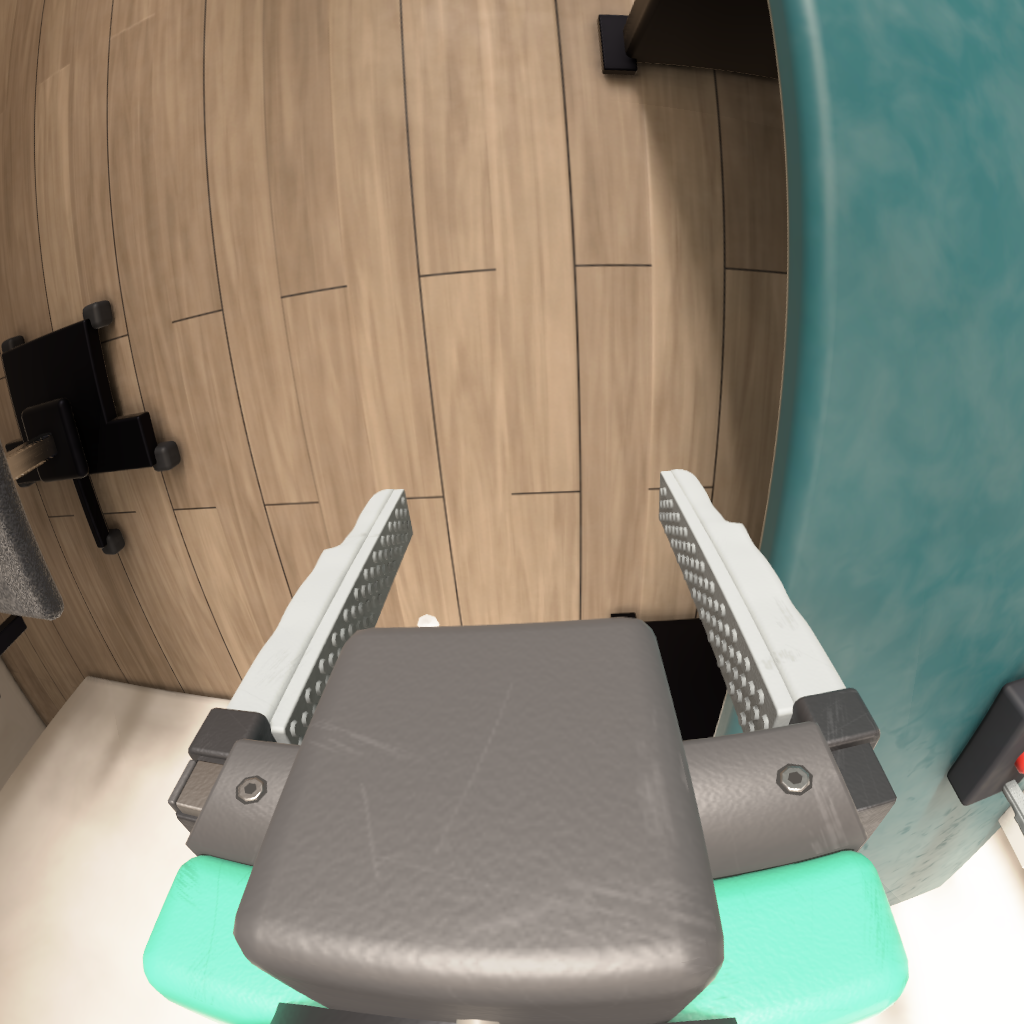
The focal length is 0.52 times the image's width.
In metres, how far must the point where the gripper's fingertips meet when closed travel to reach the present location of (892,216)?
0.23

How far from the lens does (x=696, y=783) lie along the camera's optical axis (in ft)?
0.17

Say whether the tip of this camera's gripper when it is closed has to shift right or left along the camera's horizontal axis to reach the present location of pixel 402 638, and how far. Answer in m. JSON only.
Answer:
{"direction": "left", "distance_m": 0.017}

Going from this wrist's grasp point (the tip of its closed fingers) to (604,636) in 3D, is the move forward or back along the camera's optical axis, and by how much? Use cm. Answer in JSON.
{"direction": "back", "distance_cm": 12.1}

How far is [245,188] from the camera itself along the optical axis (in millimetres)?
799

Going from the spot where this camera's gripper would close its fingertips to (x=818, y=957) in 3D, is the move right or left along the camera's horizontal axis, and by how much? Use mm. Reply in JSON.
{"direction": "right", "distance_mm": 22}

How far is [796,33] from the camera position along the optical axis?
0.15 meters

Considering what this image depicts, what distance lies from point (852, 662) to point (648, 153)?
86.6cm

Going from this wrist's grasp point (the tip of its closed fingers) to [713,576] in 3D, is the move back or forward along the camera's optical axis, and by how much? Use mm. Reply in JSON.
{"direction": "back", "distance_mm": 59}

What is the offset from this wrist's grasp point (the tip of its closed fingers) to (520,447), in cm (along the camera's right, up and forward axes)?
(1.0, 12.3, 85.7)

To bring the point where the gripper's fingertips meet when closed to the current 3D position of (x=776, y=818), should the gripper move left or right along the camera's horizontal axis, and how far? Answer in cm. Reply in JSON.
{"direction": "right", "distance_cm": 2.3}

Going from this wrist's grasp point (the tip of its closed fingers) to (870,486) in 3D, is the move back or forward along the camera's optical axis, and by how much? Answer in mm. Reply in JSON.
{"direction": "forward", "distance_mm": 75}

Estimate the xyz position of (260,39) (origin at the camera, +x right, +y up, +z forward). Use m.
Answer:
(-0.489, 0.918, 0.651)

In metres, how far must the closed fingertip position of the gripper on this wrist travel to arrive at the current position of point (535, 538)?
0.95

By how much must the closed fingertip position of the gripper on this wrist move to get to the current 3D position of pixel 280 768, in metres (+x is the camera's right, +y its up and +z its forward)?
(-0.037, -0.037, -0.109)

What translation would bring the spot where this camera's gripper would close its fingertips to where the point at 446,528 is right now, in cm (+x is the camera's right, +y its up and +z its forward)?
(-14.5, -3.8, 94.5)

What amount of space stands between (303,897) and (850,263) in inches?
10.99

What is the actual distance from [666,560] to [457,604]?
1.587ft

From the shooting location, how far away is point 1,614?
1.40 m

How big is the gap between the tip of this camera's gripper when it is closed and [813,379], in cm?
16.4
